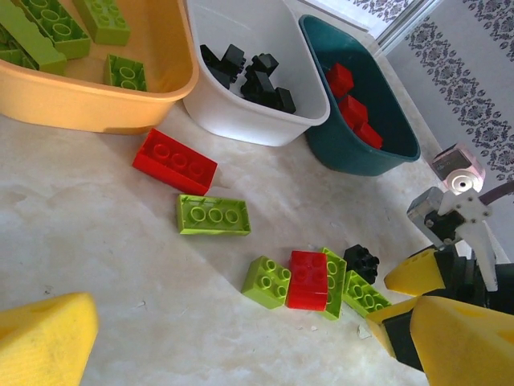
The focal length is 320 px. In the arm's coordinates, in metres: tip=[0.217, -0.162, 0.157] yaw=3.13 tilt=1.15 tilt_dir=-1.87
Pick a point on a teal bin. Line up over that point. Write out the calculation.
Teal bin: pixel (332, 141)
Spot straight below the gripper: (128, 364)
Gap right in the picture ≈ 0.172 m
Gap up in the picture ≈ 0.242 m
Picture right, in the arm's axes = (cos(yaw), sin(yaw)) = (cos(3.13), sin(3.13)) = (-1.000, 0.012)
Picture up, in the arm's axes = (-sin(yaw), cos(yaw)) = (-0.012, -1.000)
Move = gap right × picture right + gap up × picture up = 0.172 × (-1.000, 0.012) + 0.242 × (-0.012, -1.000) = (-0.175, -0.240) m
Goal = tip + move = (0.217, -0.162) + (-0.175, -0.240) = (0.042, -0.402) m
Distance to move = √((-0.175)² + (-0.240)²) = 0.297 m
Lined up before moving (within 0.02 m)? 0.297 ≥ 0.02, so no
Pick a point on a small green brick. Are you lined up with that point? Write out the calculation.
Small green brick: pixel (361, 297)
Spot straight below the gripper: (128, 364)
Gap right in the picture ≈ 0.203 m
Gap up in the picture ≈ 0.069 m
Picture right, in the arm's axes = (cos(yaw), sin(yaw)) = (cos(3.13), sin(3.13)) = (-1.000, 0.012)
Picture up, in the arm's axes = (-sin(yaw), cos(yaw)) = (-0.012, -1.000)
Move = gap right × picture right + gap up × picture up = 0.203 × (-1.000, 0.012) + 0.069 × (-0.012, -1.000) = (-0.204, -0.067) m
Goal = tip + move = (0.217, -0.162) + (-0.204, -0.067) = (0.013, -0.229) m
Distance to move = √((-0.204)² + (-0.067)²) = 0.215 m
Lined up (within 0.02 m)? 0.215 ≥ 0.02, so no
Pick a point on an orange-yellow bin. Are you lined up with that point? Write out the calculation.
Orange-yellow bin: pixel (75, 100)
Spot straight below the gripper: (128, 364)
Gap right in the picture ≈ -0.081 m
Gap up in the picture ≈ 0.147 m
Picture right, in the arm's axes = (cos(yaw), sin(yaw)) = (cos(3.13), sin(3.13)) = (-1.000, 0.012)
Picture up, in the arm's axes = (-sin(yaw), cos(yaw)) = (-0.012, -1.000)
Move = gap right × picture right + gap up × picture up = -0.081 × (-1.000, 0.012) + 0.147 × (-0.012, -1.000) = (0.079, -0.148) m
Goal = tip + move = (0.217, -0.162) + (0.079, -0.148) = (0.296, -0.310) m
Distance to move = √(0.079² + (-0.148)²) = 0.168 m
Lined up (within 0.02 m)? 0.168 ≥ 0.02, so no
